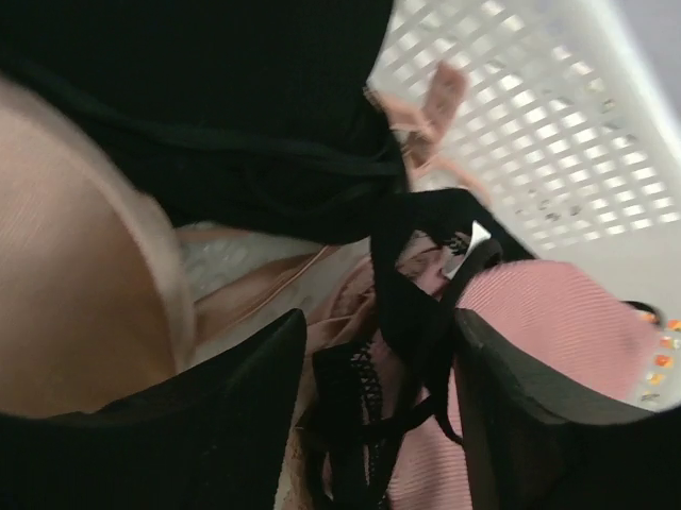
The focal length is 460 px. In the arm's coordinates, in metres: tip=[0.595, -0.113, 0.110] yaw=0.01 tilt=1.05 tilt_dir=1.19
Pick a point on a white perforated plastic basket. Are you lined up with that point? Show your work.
White perforated plastic basket: at (566, 138)
Spot straight below the gripper: (377, 317)
Error right in the picture ~ 0.106 m
Error up in the picture ~ 0.080 m
Picture right, in the arm's axes = (cos(yaw), sin(yaw)) = (cos(0.01), sin(0.01)) = (1.000, 0.010)
Picture up, in the arm's axes = (-sin(yaw), cos(yaw)) = (-0.010, 1.000)
Move = error right * picture right + error up * picture up = 0.106 * (1.000, 0.010) + 0.080 * (-0.010, 1.000) = (0.105, 0.081) m
Target = tip + move = (0.595, -0.113) + (0.105, 0.081) = (0.700, -0.032) m
Length of the move = sqrt(0.105**2 + 0.081**2) = 0.133 m
Lined up (within 0.02 m)? 0.133 >= 0.02, so no
